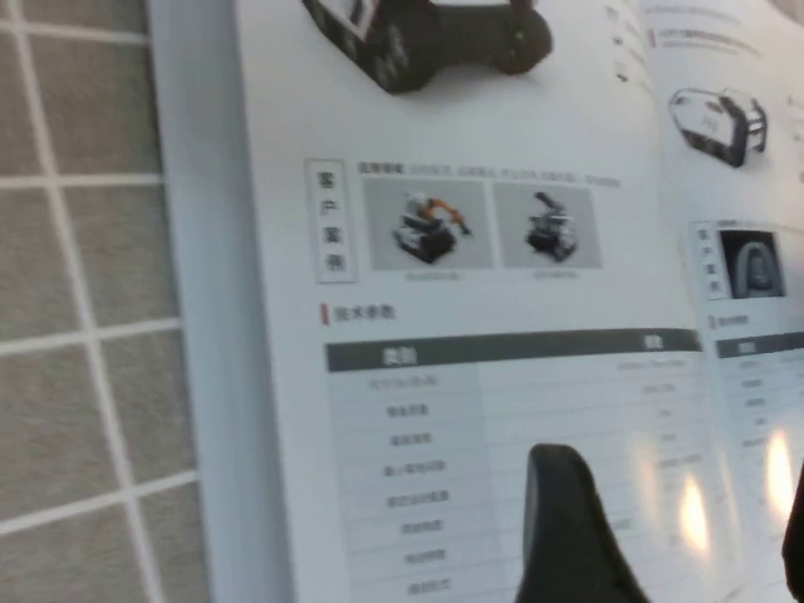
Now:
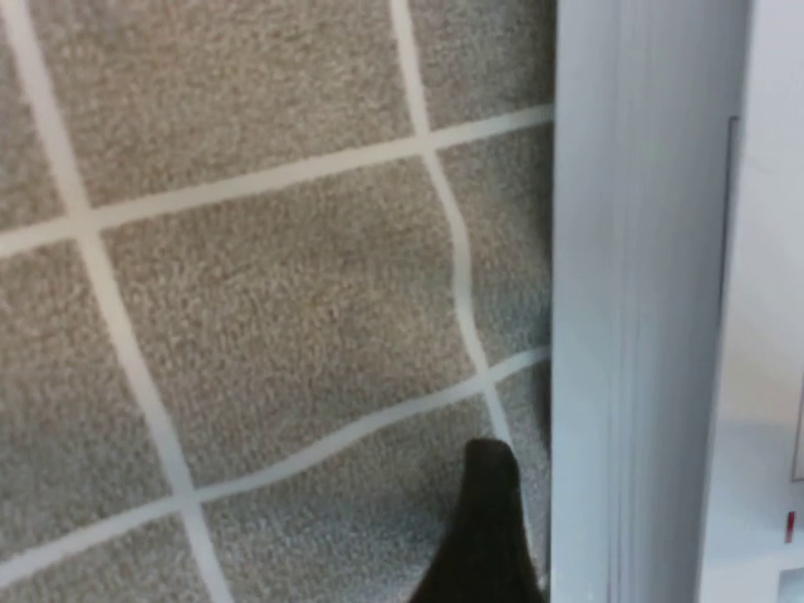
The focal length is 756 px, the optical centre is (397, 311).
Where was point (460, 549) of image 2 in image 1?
on the gripper
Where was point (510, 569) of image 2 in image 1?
on the gripper
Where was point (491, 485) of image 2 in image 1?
on the gripper
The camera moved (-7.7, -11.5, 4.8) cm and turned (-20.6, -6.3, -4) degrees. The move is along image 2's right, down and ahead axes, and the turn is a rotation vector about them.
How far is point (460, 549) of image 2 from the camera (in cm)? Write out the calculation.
Same point in image 1: it moves with the camera, so can't triangulate
Depth by eye ≈ 8.2 cm
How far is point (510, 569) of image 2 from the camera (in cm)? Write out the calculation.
Same point in image 1: it moves with the camera, so can't triangulate
Depth by eye ≈ 7.8 cm
